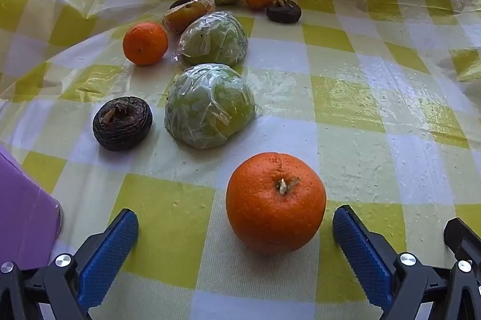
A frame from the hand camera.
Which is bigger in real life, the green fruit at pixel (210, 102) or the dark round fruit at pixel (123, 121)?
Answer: green fruit
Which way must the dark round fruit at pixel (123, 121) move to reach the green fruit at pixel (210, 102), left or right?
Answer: right
